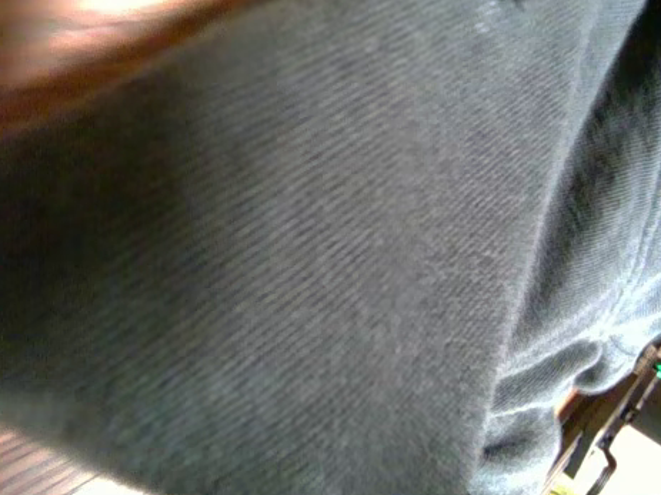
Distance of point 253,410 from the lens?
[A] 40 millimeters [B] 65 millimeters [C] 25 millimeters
B
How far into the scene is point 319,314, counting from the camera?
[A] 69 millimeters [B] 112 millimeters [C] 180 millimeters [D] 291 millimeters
A
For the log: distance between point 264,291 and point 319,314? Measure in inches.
0.4 inches
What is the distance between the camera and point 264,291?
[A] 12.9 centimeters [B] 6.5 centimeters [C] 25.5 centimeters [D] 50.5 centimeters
B
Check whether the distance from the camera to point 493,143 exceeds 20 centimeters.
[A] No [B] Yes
A
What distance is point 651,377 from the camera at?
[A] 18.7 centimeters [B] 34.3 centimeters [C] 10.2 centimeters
B
